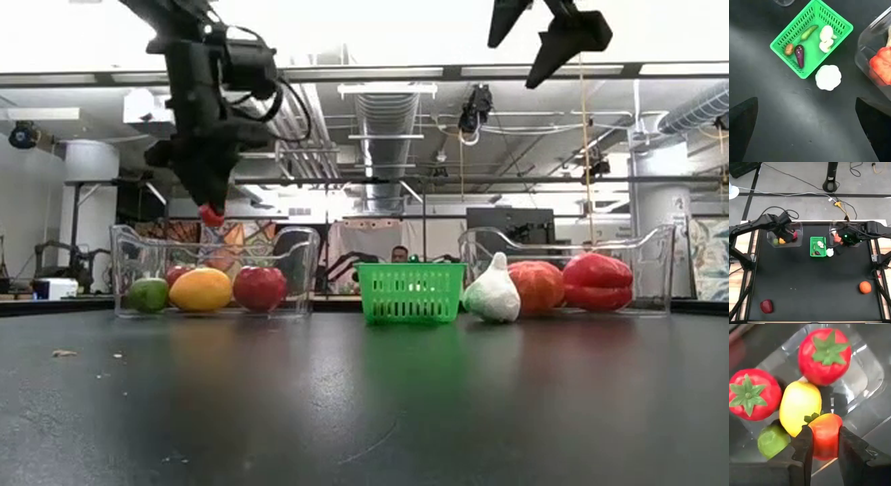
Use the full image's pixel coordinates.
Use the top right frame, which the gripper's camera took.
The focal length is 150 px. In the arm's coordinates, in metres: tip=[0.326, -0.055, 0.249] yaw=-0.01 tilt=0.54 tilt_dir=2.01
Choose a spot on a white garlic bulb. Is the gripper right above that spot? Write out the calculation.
White garlic bulb: pixel (827, 77)
Where the gripper would land: (826, 100)
Error right in the image ≈ 0.004 m
Error up in the image ≈ 0.051 m
Image right, in the arm's axes = (cos(yaw), sin(yaw)) = (cos(-0.01), sin(-0.01)) = (1.000, -0.010)
Image up, in the arm's axes = (-sin(yaw), cos(yaw)) = (0.010, 1.000)
Move = error right × image right + error up × image up = 0.004 × (1.000, -0.010) + 0.051 × (0.010, 1.000) = (0.005, 0.051) m
Target = tip + move = (0.326, -0.055) + (0.005, 0.051) = (0.331, -0.004) m
Distance to move = √(0.005² + 0.051²) = 0.051 m
Lined up (within 0.02 m)? 0.051 ≥ 0.02, so no
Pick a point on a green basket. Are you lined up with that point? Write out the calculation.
Green basket: pixel (784, 43)
Where the gripper would land: (826, 100)
Error right in the image ≈ -0.097 m
Error up in the image ≈ 0.139 m
Image right, in the arm's axes = (cos(yaw), sin(yaw)) = (cos(-0.01), sin(-0.01)) = (1.000, -0.010)
Image up, in the arm's axes = (-sin(yaw), cos(yaw)) = (0.010, 1.000)
Move = error right × image right + error up × image up = -0.097 × (1.000, -0.010) + 0.139 × (0.010, 1.000) = (-0.096, 0.140) m
Target = tip + move = (0.326, -0.055) + (-0.096, 0.140) = (0.230, 0.085) m
Distance to move = √((-0.096)² + 0.140²) = 0.170 m
Lined up (within 0.02 m)? 0.170 ≥ 0.02, so no
